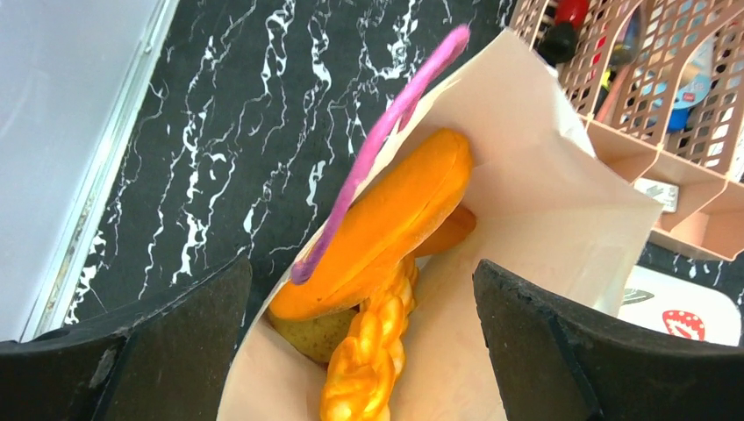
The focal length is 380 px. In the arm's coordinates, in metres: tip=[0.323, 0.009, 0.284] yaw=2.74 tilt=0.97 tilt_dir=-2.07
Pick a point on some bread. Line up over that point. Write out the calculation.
Bread: at (360, 267)
Going straight down, the gripper lands at: (340, 255)
Error right in the picture ≈ 0.014 m
Error up in the picture ≈ -0.008 m
Picture right, in the arm's axes = (cos(yaw), sin(yaw)) = (cos(2.74), sin(2.74)) = (-0.920, 0.391)
Picture up, in the arm's axes = (-sin(yaw), cos(yaw)) = (-0.391, -0.920)
Move = error right × picture right + error up × picture up = 0.014 × (-0.920, 0.391) + (-0.008) × (-0.391, -0.920) = (-0.010, 0.013) m
Target = tip + move = (0.323, 0.009) + (-0.010, 0.013) = (0.313, 0.022) m
Distance to move = √((-0.010)² + 0.013²) = 0.016 m
Lined up already (within 0.02 m)? 0.016 < 0.02, so yes
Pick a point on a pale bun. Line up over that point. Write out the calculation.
Pale bun: at (377, 232)
Going straight down, the gripper lands at: (340, 255)
Error right in the picture ≈ 0.026 m
Error up in the picture ≈ 0.016 m
Picture right, in the arm's axes = (cos(yaw), sin(yaw)) = (cos(2.74), sin(2.74)) = (-0.920, 0.391)
Picture up, in the arm's axes = (-sin(yaw), cos(yaw)) = (-0.391, -0.920)
Move = error right × picture right + error up × picture up = 0.026 × (-0.920, 0.391) + 0.016 × (-0.391, -0.920) = (-0.030, -0.005) m
Target = tip + move = (0.323, 0.009) + (-0.030, -0.005) = (0.293, 0.004) m
Distance to move = √((-0.030)² + (-0.005)²) = 0.030 m
Lined up already (within 0.02 m)? 0.030 ≥ 0.02, so no
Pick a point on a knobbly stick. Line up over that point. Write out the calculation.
Knobbly stick: at (374, 350)
Going straight down, the gripper lands at: (340, 255)
Error right in the picture ≈ 0.020 m
Error up in the picture ≈ -0.061 m
Picture right, in the arm's axes = (cos(yaw), sin(yaw)) = (cos(2.74), sin(2.74)) = (-0.920, 0.391)
Picture up, in the arm's axes = (-sin(yaw), cos(yaw)) = (-0.391, -0.920)
Move = error right × picture right + error up × picture up = 0.020 × (-0.920, 0.391) + (-0.061) × (-0.391, -0.920) = (0.005, 0.064) m
Target = tip + move = (0.323, 0.009) + (0.005, 0.064) = (0.328, 0.073) m
Distance to move = √(0.005² + 0.064²) = 0.064 m
Lined up already (within 0.02 m)? 0.064 ≥ 0.02, so no
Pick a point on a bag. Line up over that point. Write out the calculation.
Bag: at (544, 201)
Going straight down, the gripper lands at: (340, 255)
Error right in the picture ≈ 0.131 m
Error up in the picture ≈ 0.035 m
Picture right, in the arm's axes = (cos(yaw), sin(yaw)) = (cos(2.74), sin(2.74)) = (-0.920, 0.391)
Picture up, in the arm's axes = (-sin(yaw), cos(yaw)) = (-0.391, -0.920)
Move = error right × picture right + error up × picture up = 0.131 × (-0.920, 0.391) + 0.035 × (-0.391, -0.920) = (-0.134, 0.019) m
Target = tip + move = (0.323, 0.009) + (-0.134, 0.019) = (0.189, 0.028) m
Distance to move = √((-0.134)² + 0.019²) = 0.135 m
Lined up already (within 0.02 m)? 0.135 ≥ 0.02, so no
